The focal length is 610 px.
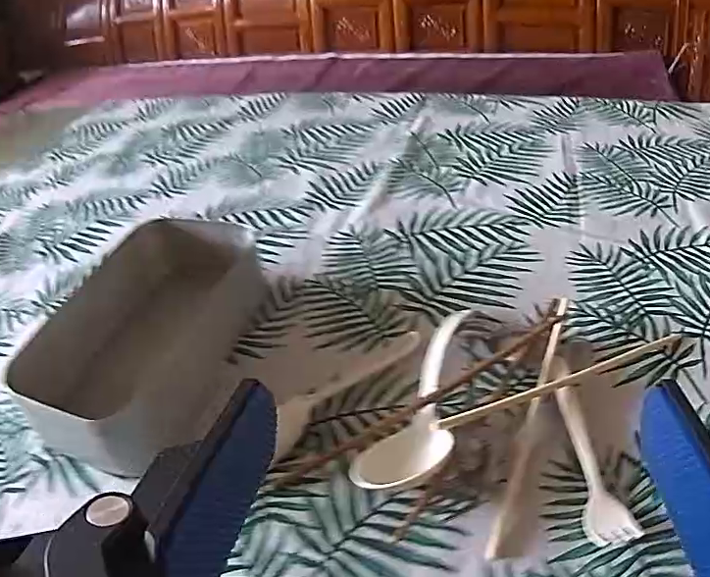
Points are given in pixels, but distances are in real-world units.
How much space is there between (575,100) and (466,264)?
14.96 inches

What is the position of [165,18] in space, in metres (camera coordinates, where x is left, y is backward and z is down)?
(0.589, -1.602, -0.773)

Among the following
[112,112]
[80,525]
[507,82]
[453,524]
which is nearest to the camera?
[80,525]

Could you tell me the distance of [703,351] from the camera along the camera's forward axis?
14.28 inches

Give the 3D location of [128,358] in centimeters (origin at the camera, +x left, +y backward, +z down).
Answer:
(17.6, -44.3, 5.6)

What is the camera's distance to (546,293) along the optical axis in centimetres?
43.9

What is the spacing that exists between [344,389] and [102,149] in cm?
61.0

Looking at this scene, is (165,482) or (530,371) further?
(530,371)

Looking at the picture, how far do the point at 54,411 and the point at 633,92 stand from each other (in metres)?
1.08

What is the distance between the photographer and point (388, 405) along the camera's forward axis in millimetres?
378

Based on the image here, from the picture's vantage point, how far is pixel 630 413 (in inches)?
13.31

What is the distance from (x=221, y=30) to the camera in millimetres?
1556

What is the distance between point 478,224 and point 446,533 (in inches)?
11.88

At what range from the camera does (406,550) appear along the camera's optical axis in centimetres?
29.4

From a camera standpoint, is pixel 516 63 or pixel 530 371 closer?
pixel 530 371

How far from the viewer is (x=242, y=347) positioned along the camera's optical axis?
1.443 ft

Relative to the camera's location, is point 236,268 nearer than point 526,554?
No

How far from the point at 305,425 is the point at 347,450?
2.9 cm

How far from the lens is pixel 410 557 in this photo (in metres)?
0.29

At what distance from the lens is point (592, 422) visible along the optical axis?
1.113 ft

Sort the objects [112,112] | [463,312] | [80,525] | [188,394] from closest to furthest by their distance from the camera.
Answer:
[80,525] < [188,394] < [463,312] < [112,112]

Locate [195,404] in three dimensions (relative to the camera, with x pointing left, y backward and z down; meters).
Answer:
(0.107, -0.387, 0.077)

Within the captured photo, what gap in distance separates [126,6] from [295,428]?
172.6cm
